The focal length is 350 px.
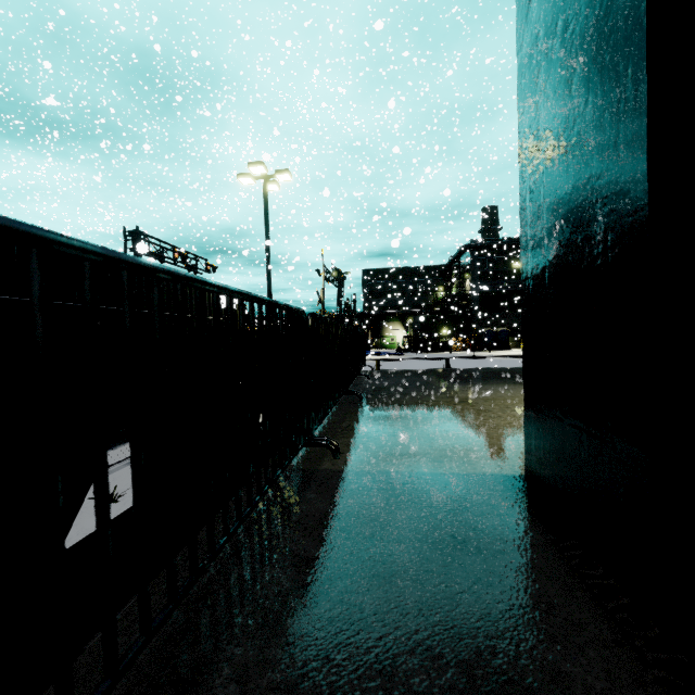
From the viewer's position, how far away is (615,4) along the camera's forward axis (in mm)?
1025

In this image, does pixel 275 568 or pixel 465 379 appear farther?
pixel 465 379

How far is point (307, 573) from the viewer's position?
117cm

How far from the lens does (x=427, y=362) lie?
106 feet

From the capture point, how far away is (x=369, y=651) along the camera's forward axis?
875 mm

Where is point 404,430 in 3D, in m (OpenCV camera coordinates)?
(0.48, 0.69, 2.90)

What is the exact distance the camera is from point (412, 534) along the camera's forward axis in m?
1.38

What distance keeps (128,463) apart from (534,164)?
8.22 m

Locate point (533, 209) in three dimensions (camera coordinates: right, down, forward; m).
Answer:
(0.87, -0.65, 1.63)

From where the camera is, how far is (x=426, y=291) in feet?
209

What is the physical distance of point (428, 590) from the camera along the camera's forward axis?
1.08m

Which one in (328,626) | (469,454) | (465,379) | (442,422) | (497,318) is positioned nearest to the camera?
(328,626)

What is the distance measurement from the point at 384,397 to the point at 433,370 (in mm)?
3473

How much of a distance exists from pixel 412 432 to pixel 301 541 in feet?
5.35

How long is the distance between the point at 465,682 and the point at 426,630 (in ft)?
0.50

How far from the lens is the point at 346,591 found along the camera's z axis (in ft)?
3.56

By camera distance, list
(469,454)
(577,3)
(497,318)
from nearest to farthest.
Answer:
(577,3)
(469,454)
(497,318)

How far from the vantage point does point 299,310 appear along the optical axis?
206 centimetres

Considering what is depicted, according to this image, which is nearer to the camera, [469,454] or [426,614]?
[426,614]

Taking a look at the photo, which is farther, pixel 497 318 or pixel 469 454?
pixel 497 318

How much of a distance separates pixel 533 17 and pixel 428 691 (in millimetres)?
2480

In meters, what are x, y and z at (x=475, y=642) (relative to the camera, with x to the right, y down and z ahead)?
(0.33, 0.75, 0.89)

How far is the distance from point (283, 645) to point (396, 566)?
1.46 ft
